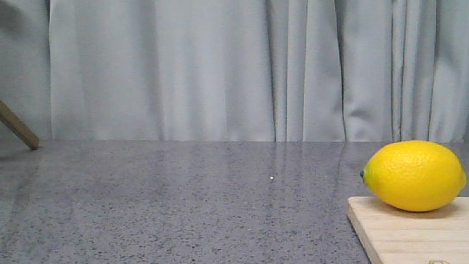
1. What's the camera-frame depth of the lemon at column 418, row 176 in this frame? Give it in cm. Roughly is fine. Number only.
37
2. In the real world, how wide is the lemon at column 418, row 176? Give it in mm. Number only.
72
